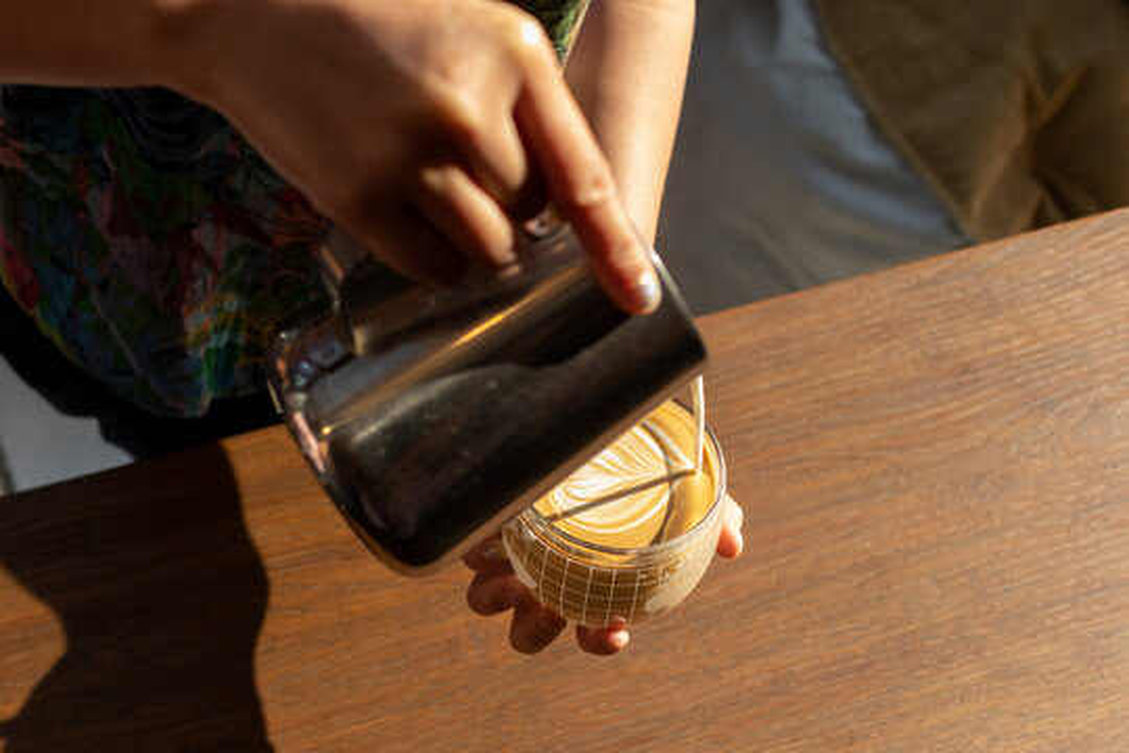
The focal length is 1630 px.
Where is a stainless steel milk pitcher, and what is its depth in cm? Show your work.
Location: (469, 390)
Edge pixels: (297, 436), (690, 327)
Apparent span = √((690 − 297)² + (436 − 327)²) = 408 px
Physical span ≈ 11.9 cm
Distance from the camera = focal length × physical span / apparent span = 1630 × 11.9 / 408 = 47.5 cm
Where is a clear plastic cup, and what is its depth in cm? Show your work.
Location: (619, 567)
Edge pixels: (530, 588), (722, 511)
Apparent span = √((722 − 530)² + (588 − 511)²) = 207 px
Physical span ≈ 7.2 cm
Distance from the camera = focal length × physical span / apparent span = 1630 × 7.2 / 207 = 56.7 cm
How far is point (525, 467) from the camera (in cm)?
48.2
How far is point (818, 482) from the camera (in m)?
0.695
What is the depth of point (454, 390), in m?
0.473
